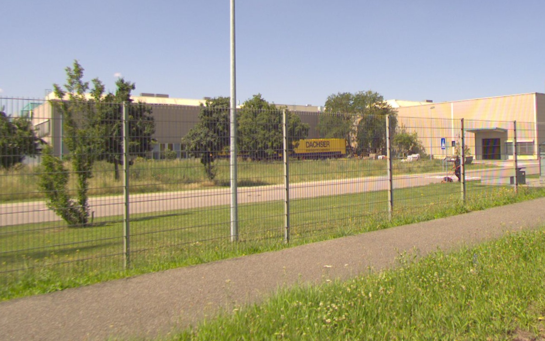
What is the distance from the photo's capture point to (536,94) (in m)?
67.0

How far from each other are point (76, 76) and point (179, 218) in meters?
5.11

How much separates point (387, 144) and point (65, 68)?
1019cm

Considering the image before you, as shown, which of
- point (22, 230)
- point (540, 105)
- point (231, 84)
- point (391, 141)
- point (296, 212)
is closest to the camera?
point (391, 141)

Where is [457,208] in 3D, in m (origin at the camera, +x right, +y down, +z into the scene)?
(3.85, 0.77, 9.22)

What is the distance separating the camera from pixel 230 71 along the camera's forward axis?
9801mm

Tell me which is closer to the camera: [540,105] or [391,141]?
[391,141]

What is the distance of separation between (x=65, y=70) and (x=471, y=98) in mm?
75391

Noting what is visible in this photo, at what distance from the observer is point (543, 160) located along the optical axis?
1239cm

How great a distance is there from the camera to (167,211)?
17.9m

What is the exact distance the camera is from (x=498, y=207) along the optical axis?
9.58m

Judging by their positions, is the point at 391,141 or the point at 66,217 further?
the point at 66,217

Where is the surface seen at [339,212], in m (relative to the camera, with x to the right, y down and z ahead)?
(2.15, 1.27, 14.34)

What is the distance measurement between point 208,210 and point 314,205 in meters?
3.84

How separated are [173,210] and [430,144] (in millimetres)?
11137

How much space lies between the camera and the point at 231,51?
979 centimetres

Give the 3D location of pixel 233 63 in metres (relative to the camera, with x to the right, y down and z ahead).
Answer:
(-0.83, -2.24, 9.87)

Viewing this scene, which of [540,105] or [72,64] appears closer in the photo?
[72,64]

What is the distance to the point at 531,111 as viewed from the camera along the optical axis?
67882 millimetres

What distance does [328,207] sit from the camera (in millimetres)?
16287

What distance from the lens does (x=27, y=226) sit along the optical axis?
48.1 ft

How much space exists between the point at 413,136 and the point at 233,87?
13.0 feet

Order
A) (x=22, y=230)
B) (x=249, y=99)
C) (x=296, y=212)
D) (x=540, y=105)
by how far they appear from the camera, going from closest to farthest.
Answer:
(x=22, y=230), (x=296, y=212), (x=249, y=99), (x=540, y=105)
